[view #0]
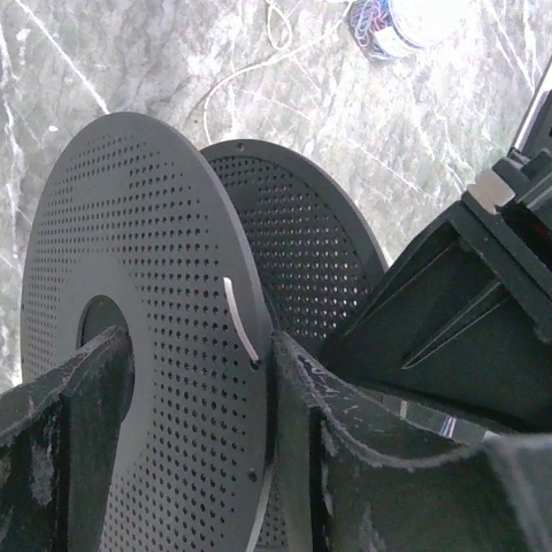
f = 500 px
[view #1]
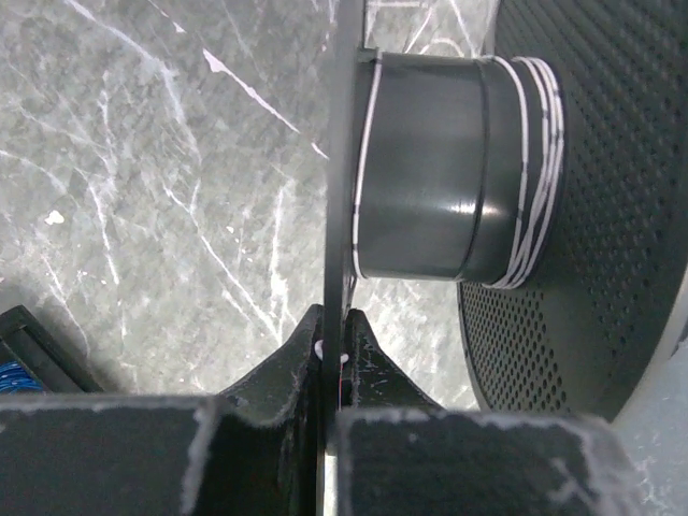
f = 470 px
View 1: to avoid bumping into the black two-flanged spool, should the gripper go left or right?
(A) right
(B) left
B
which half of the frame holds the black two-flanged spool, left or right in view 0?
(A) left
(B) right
A
